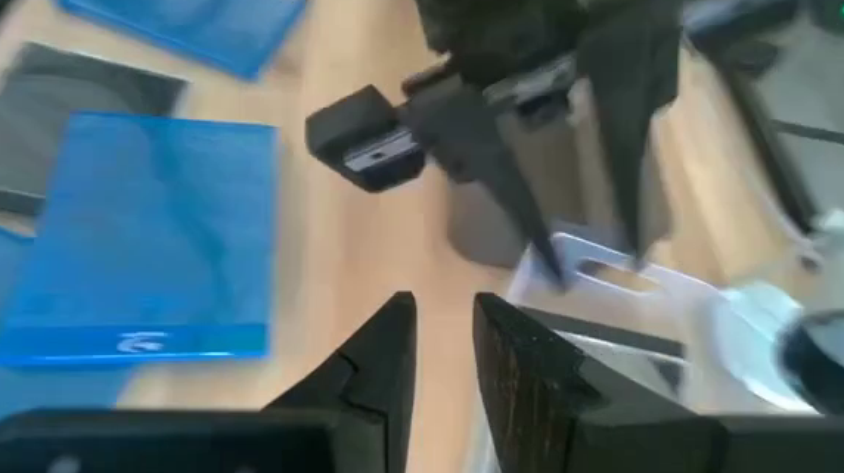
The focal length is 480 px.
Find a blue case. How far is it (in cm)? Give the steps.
Position in the image: (149, 243)
Opposite edges: (36, 238), (273, 251)
Span in pixels = √((273 - 36)² + (251 - 238)²) = 237 px
True span ≈ 13.6 cm
Depth = focal length · true span / span in pixels = 480 · 13.6 / 237 = 27.5 cm
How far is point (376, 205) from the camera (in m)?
0.366
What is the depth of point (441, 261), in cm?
35.4
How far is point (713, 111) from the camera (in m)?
0.520
